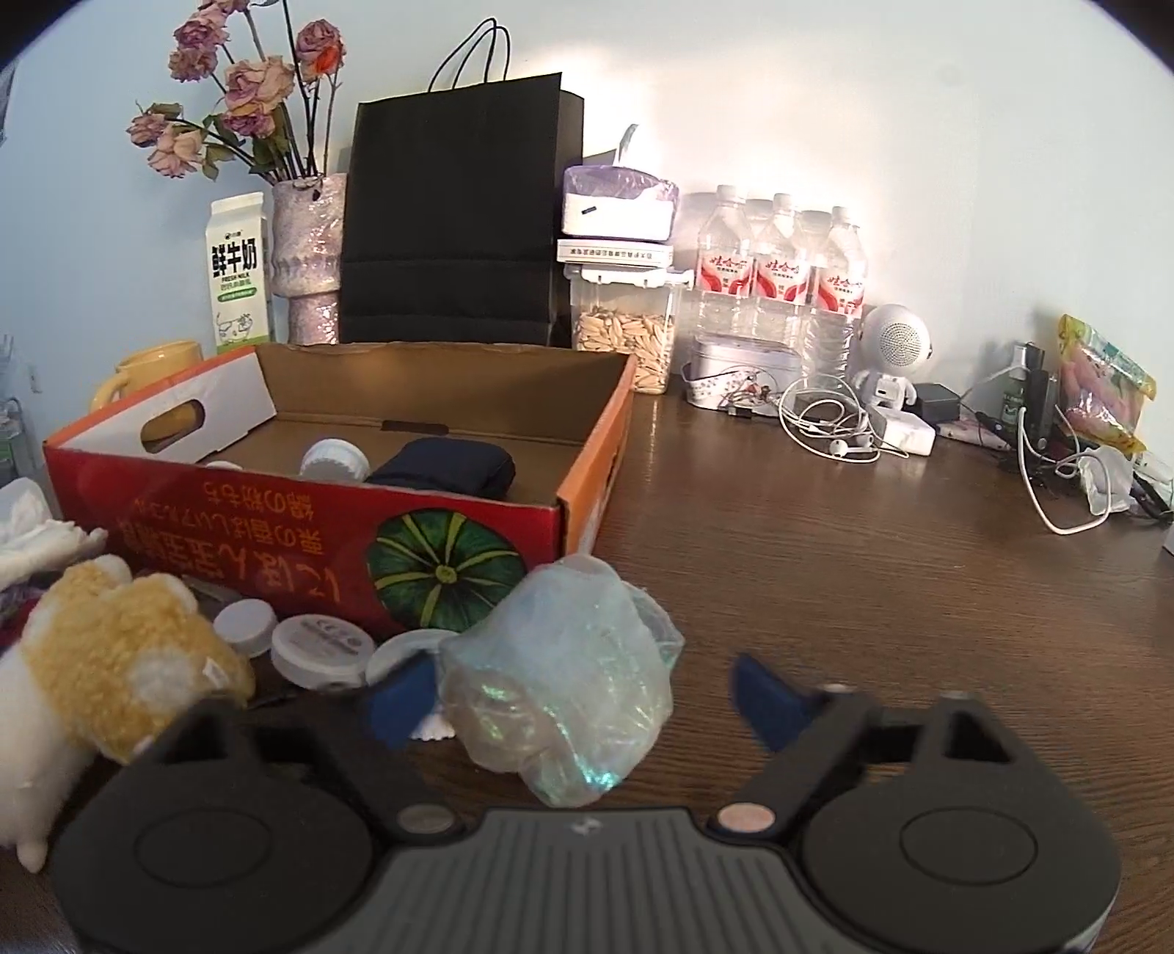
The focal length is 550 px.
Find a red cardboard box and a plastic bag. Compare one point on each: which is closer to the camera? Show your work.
Red cardboard box: pixel (381, 558), depth ≈ 17.8 cm
Plastic bag: pixel (556, 690), depth ≈ 12.7 cm
Depths: 12.7 < 17.8
Answer: plastic bag
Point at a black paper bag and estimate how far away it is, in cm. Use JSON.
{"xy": [454, 190], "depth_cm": 46.7}
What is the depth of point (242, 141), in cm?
46.1
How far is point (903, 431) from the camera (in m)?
0.44
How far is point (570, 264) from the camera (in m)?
0.47
